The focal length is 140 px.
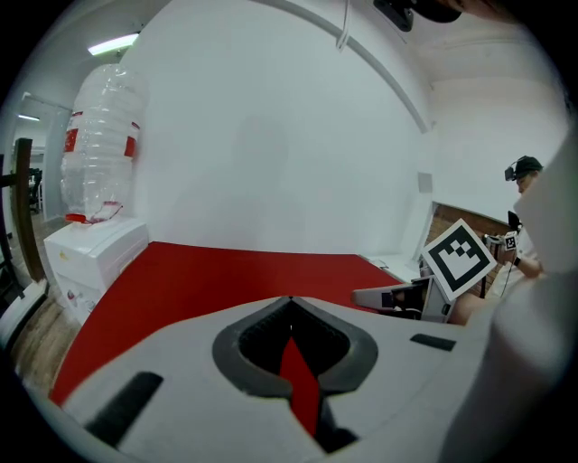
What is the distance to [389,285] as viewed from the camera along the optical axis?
0.58 m

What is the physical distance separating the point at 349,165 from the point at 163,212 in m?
0.91

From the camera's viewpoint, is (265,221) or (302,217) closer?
(265,221)

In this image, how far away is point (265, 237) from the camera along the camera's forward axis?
2.021ft

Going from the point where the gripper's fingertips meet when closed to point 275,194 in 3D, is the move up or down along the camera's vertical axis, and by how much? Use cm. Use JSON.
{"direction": "up", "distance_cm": 21.0}

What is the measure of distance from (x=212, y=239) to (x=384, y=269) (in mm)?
993

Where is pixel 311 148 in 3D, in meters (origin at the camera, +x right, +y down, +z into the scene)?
(0.100, -0.379, 0.569)

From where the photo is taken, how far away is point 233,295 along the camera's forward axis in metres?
0.34

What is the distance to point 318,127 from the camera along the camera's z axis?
0.55 metres

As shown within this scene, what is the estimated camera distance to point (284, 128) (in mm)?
498

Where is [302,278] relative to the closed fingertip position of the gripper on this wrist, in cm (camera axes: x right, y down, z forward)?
(4.0, 12.5, 39.0)

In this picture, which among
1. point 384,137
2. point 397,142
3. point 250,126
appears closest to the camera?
point 250,126

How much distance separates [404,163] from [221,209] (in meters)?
1.38

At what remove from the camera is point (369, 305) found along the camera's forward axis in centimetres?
16.2

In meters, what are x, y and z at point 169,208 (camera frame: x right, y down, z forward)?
(-0.463, -0.087, 0.423)

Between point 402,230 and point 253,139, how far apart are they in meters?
1.48

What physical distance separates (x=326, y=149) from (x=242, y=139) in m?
0.39

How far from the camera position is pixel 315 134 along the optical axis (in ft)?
1.81

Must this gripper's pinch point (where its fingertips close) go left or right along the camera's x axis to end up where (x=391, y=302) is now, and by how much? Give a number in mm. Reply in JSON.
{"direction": "right", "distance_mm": 119}

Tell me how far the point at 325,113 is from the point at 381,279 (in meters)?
0.90

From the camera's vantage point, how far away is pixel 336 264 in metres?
0.69

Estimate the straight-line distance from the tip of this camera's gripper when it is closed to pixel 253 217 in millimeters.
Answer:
499

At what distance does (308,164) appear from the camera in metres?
0.59

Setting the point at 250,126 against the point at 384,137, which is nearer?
the point at 250,126

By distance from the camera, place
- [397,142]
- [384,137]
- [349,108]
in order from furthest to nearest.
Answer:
[397,142] > [384,137] > [349,108]

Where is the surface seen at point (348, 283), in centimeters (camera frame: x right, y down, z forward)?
(24.8, 22.3, 53.0)
